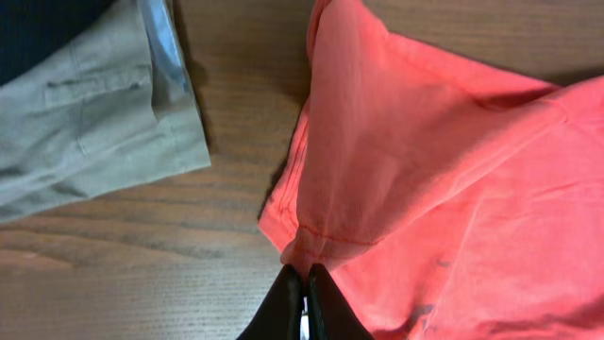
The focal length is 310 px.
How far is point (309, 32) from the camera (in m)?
0.21
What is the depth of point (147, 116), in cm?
14.3
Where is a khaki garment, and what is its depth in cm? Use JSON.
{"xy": [101, 130], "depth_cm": 14.1}
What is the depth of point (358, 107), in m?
0.21
